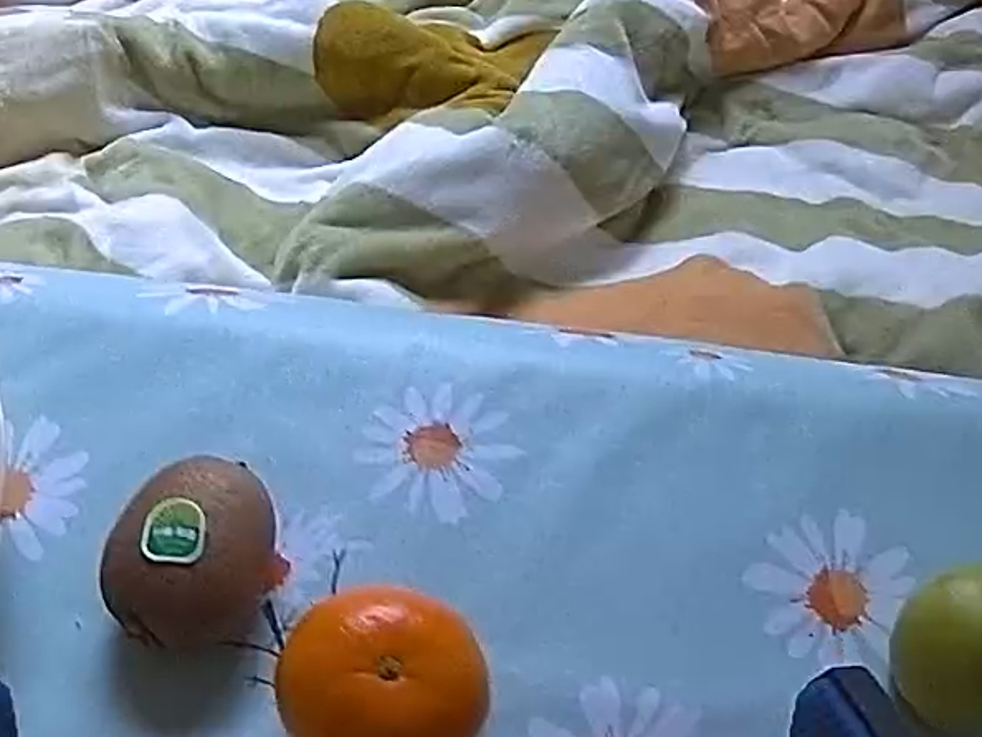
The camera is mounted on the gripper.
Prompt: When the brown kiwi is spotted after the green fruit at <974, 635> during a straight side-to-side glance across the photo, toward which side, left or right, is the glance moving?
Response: left

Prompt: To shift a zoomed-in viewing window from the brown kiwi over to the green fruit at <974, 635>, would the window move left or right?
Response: right

